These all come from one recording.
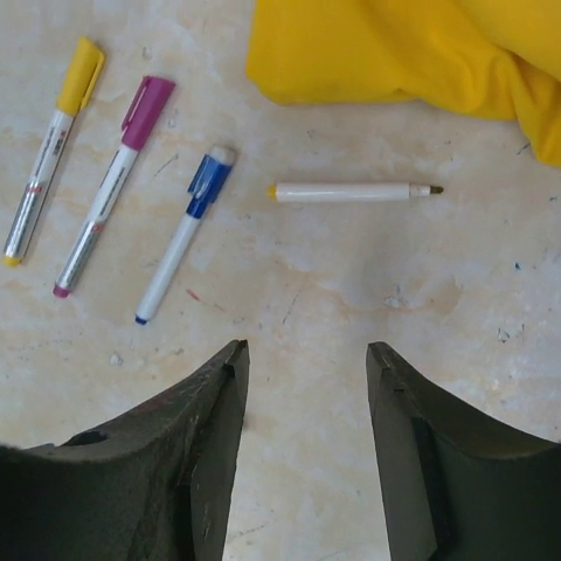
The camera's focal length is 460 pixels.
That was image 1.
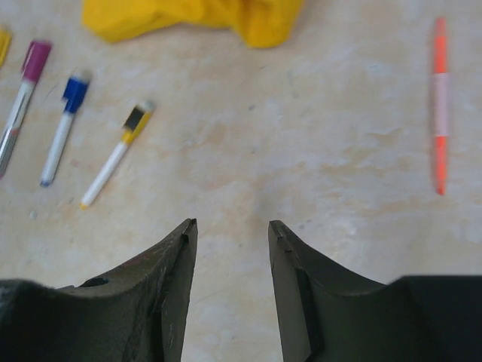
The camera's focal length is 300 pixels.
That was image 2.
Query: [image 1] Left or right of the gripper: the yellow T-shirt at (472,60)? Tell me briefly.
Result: Relative to the end effector, the yellow T-shirt at (472,60) falls on the right.
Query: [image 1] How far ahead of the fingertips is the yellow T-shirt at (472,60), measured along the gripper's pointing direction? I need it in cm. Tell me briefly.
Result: The axial distance from the jaws to the yellow T-shirt at (472,60) is 10.7 cm.
